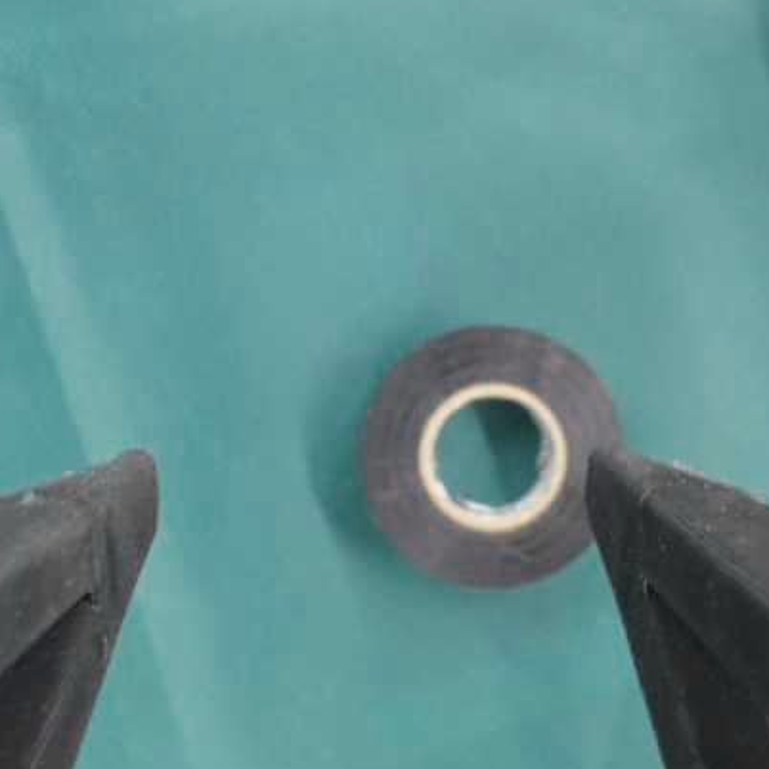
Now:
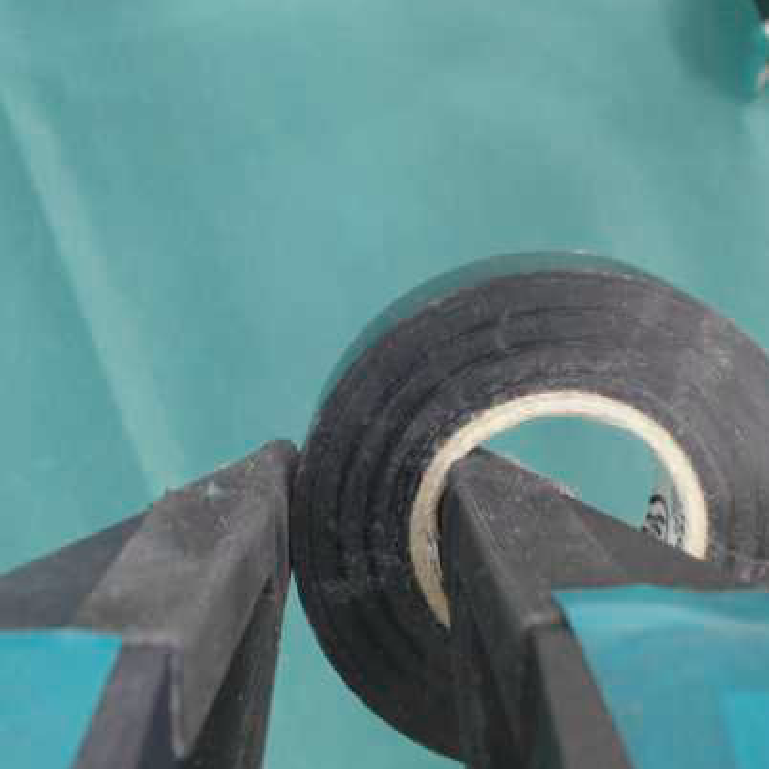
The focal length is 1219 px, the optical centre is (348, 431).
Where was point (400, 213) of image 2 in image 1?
[435, 247]
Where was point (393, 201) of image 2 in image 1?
[426, 233]
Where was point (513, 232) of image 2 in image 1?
[568, 274]
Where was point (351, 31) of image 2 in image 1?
[382, 31]
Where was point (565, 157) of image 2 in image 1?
[632, 187]
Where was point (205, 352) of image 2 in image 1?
[196, 406]
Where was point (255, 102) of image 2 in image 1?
[266, 110]
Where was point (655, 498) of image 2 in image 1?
moved
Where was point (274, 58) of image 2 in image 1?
[290, 59]
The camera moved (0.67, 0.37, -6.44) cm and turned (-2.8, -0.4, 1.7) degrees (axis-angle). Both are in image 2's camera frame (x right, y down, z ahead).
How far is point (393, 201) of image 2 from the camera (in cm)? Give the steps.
Same point in image 1: (426, 233)
Lens distortion: small
With the camera's turn undone = (426, 233) rotated by (2.8, 0.4, -1.7) degrees = (428, 169)
Disparity in x = 428 - 393 = 35 px
Pixels from centre = 428 - 348 = 80 px
Depth = (focal length * move right - pixels from centre * move ahead) / disparity = (1219 * 0.67 - 80 * (-6.44)) / 35 = (816.73 - (-515.2)) / 35 = 1331.93 / 35 = 38.1 cm
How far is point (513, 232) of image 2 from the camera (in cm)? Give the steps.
Same point in image 1: (568, 274)
Lens distortion: small
With the camera's turn undone = (568, 274) rotated by (2.8, 0.4, -1.7) degrees = (573, 206)
Disparity in x = 573 - 513 = 60 px
Pixels from centre = 573 - 348 = 225 px
Depth = (focal length * move right - pixels from centre * move ahead) / disparity = (1219 * 0.67 - 225 * (-6.44)) / 60 = (816.73 - (-1449)) / 60 = 2265.73 / 60 = 37.8 cm
